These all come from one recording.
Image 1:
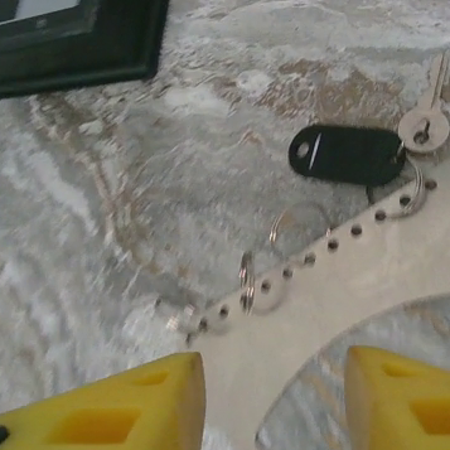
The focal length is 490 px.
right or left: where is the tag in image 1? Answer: Right
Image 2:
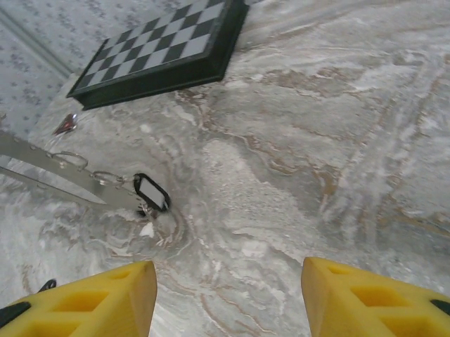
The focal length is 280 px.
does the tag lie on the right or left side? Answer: Left
